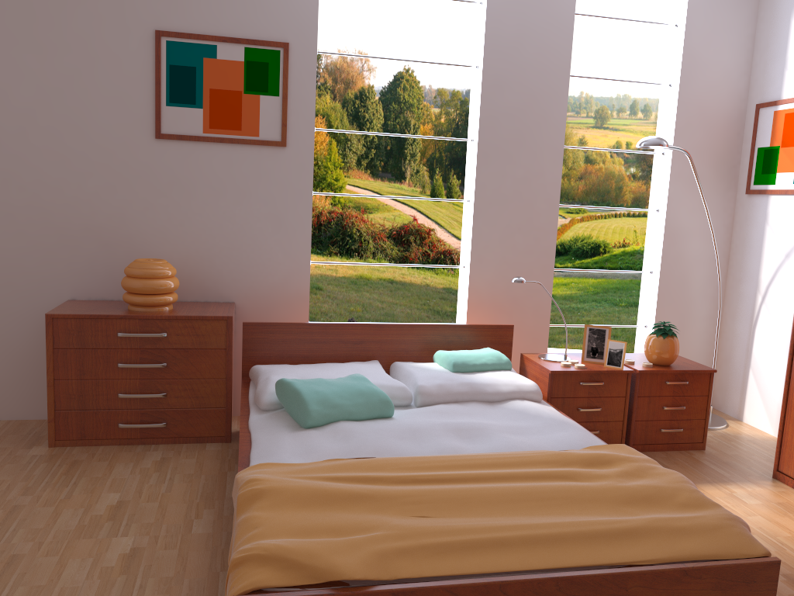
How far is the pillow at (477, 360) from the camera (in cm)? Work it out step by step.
Edge pixels: (434, 362), (509, 358)
Real size ≈ 37.2 cm
Size in pixels = √((509 − 434)² + (362 − 358)²) = 75 px
Focal length ≈ 690 px
Depth = focal length × real size / size in pixels = 690 × 37.2 / 75 = 342.2 cm
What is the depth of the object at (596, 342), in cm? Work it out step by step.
Edge pixels: (597, 325), (594, 363)
Real size ≈ 19.2 cm
Size in pixels = √((597 − 594)² + (363 − 325)²) = 38 px
Depth = focal length × real size / size in pixels = 690 × 19.2 / 38 = 348.6 cm
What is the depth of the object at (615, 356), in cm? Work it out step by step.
Edge pixels: (618, 341), (614, 368)
Real size ≈ 13.5 cm
Size in pixels = √((618 − 614)² + (368 − 341)²) = 27 px
Depth = focal length × real size / size in pixels = 690 × 13.5 / 27 = 345.0 cm
